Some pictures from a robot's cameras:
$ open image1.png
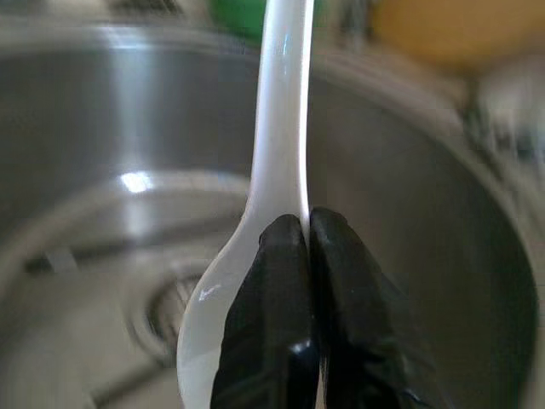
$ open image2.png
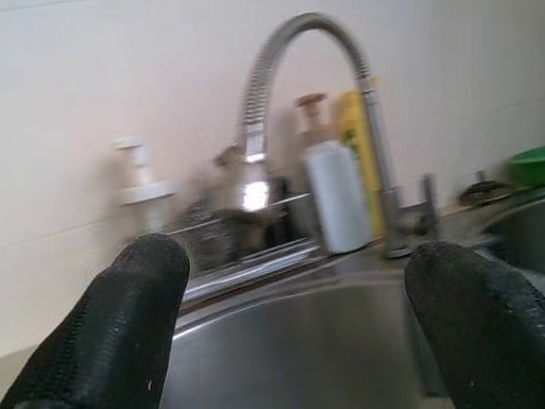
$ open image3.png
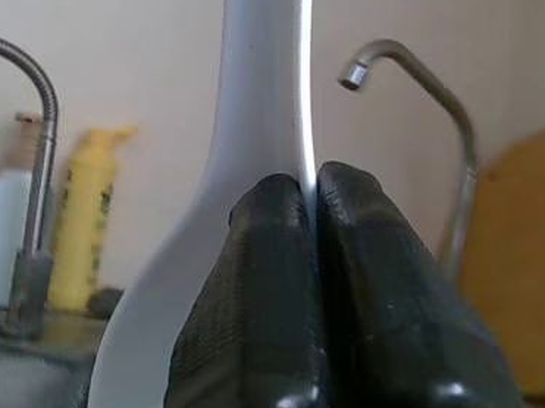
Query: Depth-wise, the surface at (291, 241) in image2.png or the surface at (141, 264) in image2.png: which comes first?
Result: Closer: the surface at (141, 264) in image2.png
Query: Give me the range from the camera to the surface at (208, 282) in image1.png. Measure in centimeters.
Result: 11.2 cm, roughly.
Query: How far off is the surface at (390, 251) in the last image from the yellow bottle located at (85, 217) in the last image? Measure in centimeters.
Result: The distance is about 57.4 cm.
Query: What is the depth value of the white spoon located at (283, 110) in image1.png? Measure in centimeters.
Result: Looks like 10.3 cm.
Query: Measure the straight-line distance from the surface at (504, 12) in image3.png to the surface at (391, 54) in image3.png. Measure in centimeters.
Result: Around 34.6 cm, point to point.
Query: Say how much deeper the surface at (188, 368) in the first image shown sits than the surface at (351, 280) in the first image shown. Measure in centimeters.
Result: About 4.8 cm further away.
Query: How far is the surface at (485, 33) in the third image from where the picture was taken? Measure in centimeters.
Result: It's 81.2 cm away.
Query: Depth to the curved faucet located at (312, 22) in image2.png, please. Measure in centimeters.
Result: Roughly 37.8 cm.
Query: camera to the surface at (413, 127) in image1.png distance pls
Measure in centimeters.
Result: Maybe 27.8 cm.
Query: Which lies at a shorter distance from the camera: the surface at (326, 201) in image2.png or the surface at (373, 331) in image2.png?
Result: The surface at (373, 331) in image2.png is closer to the camera.
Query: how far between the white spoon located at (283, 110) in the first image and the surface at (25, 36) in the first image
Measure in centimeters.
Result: It's about 28.3 cm.
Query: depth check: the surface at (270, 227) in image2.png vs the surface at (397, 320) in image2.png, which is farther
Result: The surface at (270, 227) in image2.png is the more distant one.
